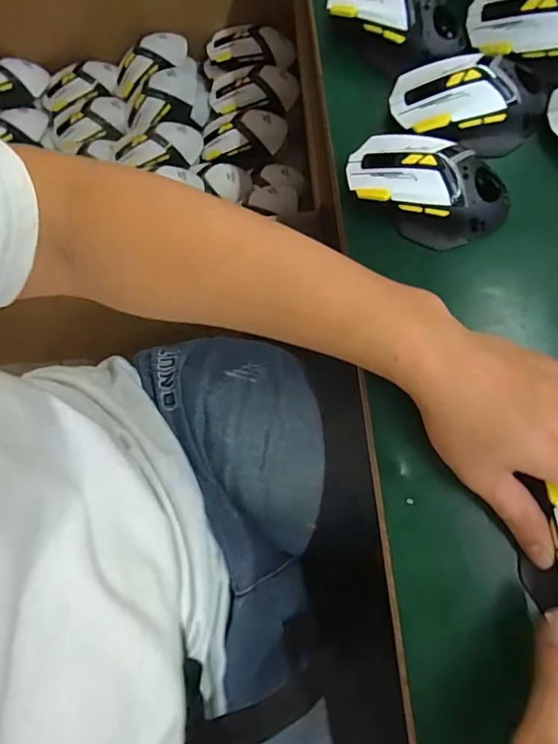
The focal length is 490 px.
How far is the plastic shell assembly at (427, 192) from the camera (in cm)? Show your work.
Edge pixels: (349, 191), (508, 191)
Actual size ≈ 11.5 cm
Size in the image = 508 − 349 = 159 px
Depth = focal length × actual size ÷ size in the image = 490 × 11.5 ÷ 159 = 35.4 cm
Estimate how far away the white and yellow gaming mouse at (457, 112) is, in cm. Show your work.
Edge pixels: (397, 77), (538, 125)
Actual size ≈ 11.2 cm
Size in the image = √((538 − 397)² + (125 − 77)²) = 149 px
Depth = focal length × actual size ÷ size in the image = 490 × 11.2 ÷ 149 = 36.8 cm
